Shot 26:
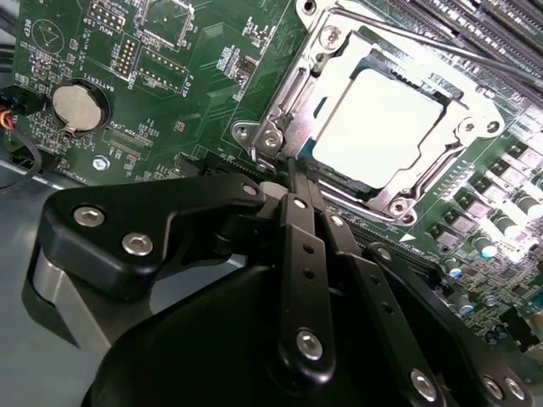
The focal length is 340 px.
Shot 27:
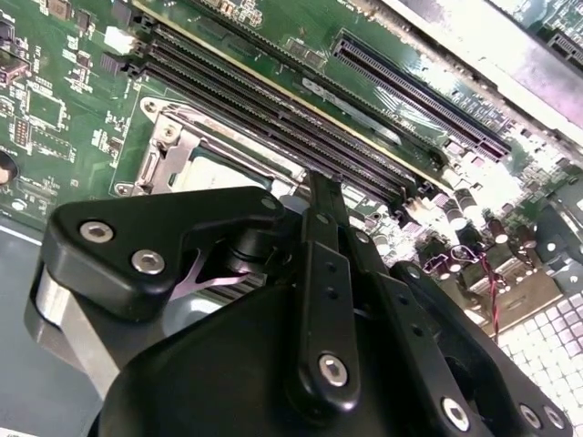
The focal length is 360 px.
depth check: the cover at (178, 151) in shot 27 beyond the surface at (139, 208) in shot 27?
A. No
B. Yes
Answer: B
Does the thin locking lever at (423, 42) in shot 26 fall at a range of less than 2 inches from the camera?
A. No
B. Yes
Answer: A
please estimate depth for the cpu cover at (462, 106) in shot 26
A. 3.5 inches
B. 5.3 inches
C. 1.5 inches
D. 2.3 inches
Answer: B
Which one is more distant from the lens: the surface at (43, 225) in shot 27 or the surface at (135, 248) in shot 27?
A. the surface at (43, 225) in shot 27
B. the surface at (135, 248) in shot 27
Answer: A
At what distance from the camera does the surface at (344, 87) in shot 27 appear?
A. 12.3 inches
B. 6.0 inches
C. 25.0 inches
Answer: B
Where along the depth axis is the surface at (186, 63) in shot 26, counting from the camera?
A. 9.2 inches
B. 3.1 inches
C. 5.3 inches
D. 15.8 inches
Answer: C
